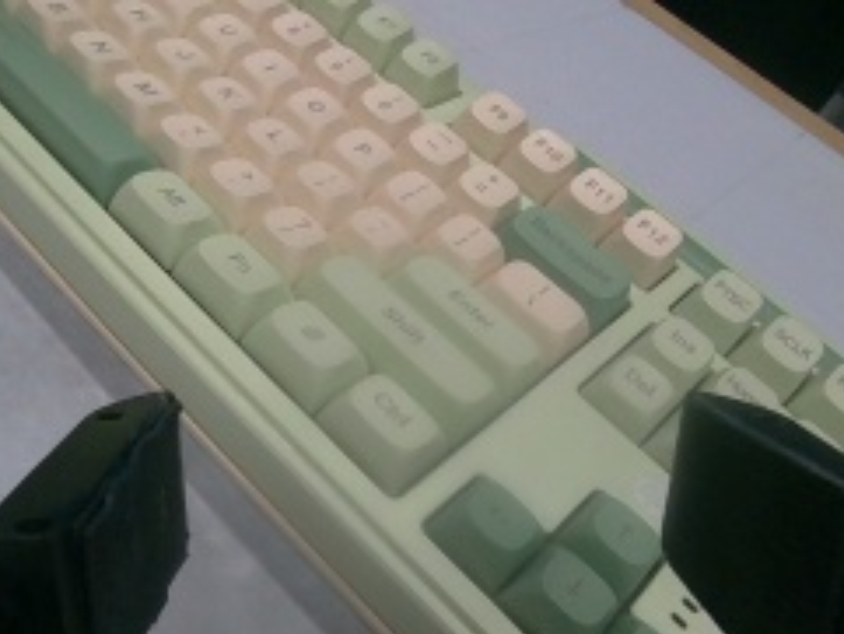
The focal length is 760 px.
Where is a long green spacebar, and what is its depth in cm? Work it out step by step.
Pixel: (64, 113)
Endpoints: (6, 108), (56, 59)
Size in the image = √((56 - 6)² + (108 - 59)²) = 70 px
Physical size ≈ 1.7 cm
Depth = focal length · physical size / size in the image = 760 · 1.7 / 70 = 18.5 cm
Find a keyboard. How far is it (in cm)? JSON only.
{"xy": [432, 324], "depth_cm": 17.4}
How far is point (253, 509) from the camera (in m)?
0.162
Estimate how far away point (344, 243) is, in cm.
18.1
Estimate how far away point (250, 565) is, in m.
0.155
